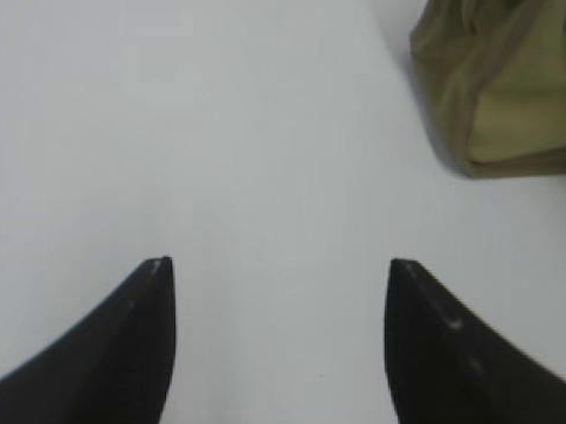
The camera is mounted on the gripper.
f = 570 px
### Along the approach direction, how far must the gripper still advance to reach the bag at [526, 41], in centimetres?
About 26.0 cm along the axis.

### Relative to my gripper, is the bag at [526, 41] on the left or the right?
Hmm, right.

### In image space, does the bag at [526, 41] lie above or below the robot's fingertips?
In the picture, the bag at [526, 41] is above the robot's fingertips.

